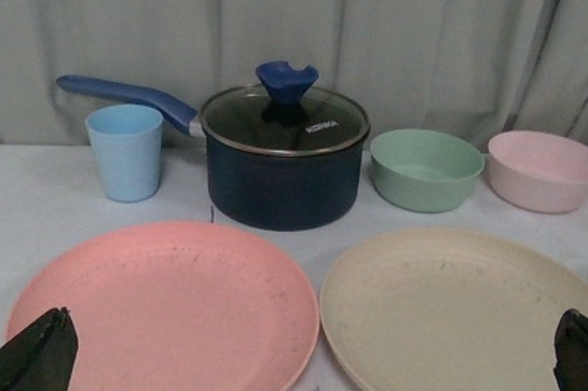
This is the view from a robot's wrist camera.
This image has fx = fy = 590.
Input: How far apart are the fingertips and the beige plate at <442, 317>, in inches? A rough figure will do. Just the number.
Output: 16
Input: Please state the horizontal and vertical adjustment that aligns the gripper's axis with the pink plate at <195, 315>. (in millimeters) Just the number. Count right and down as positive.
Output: (-51, 248)
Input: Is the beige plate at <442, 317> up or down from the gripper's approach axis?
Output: down
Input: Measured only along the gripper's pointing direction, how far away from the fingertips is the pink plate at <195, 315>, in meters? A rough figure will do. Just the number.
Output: 0.28
